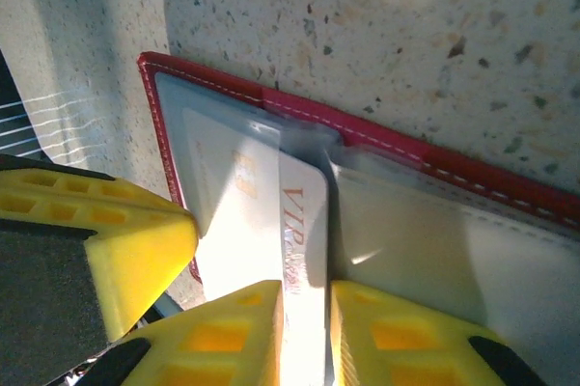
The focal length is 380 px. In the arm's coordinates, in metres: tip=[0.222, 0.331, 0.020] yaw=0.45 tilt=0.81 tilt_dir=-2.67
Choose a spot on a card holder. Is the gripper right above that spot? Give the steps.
Card holder: pixel (415, 151)
Where the gripper would land: (306, 298)
Gap right in the image ≈ 0.019 m
Gap up in the image ≈ 0.044 m
Image right, in the arm's axes = (cos(yaw), sin(yaw)) = (cos(0.45), sin(0.45)) = (0.900, 0.435)
Image up, in the arm's axes = (-sin(yaw), cos(yaw)) = (-0.435, 0.900)
Move = gap right * image right + gap up * image up = 0.019 * (0.900, 0.435) + 0.044 * (-0.435, 0.900) = (-0.002, 0.048) m
Target = tip + move = (0.222, 0.331) + (-0.002, 0.048) = (0.220, 0.379) m
Length of the move = sqrt((-0.002)^2 + 0.048^2) = 0.048 m
Lined up (within 0.02 m)? 0.048 >= 0.02, so no
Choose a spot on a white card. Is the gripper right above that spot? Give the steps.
White card: pixel (252, 213)
Where the gripper would land: (306, 298)
Gap right in the image ≈ -0.020 m
Gap up in the image ≈ 0.016 m
Image right, in the arm's axes = (cos(yaw), sin(yaw)) = (cos(0.45), sin(0.45)) = (0.900, 0.435)
Image up, in the arm's axes = (-sin(yaw), cos(yaw)) = (-0.435, 0.900)
Move = gap right * image right + gap up * image up = -0.020 * (0.900, 0.435) + 0.016 * (-0.435, 0.900) = (-0.025, 0.006) m
Target = tip + move = (0.222, 0.331) + (-0.025, 0.006) = (0.197, 0.337) m
Length of the move = sqrt((-0.025)^2 + 0.006^2) = 0.026 m
Lined up (within 0.02 m)? 0.026 >= 0.02, so no
